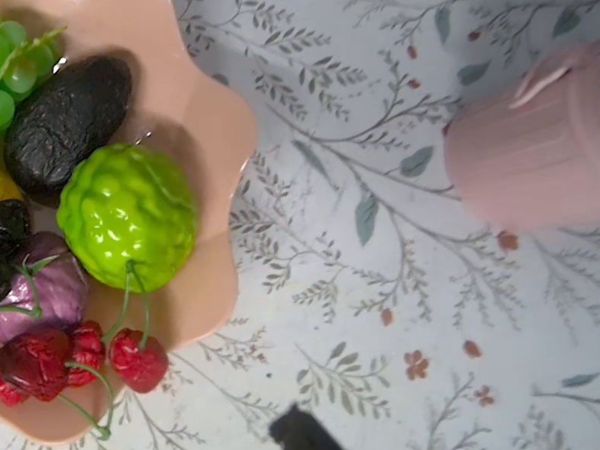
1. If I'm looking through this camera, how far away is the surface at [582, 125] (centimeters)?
Roughly 31.8 centimeters.
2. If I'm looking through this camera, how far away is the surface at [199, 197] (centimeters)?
Roughly 29.3 centimeters.
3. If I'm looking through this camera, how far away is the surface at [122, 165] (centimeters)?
Roughly 23.9 centimeters.
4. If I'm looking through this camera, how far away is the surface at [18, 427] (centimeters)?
Roughly 23.0 centimeters.
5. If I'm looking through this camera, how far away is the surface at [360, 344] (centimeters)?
Roughly 37.0 centimeters.
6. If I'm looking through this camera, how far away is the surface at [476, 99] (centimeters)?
Roughly 41.4 centimeters.
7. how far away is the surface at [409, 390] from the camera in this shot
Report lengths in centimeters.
Roughly 37.9 centimeters.
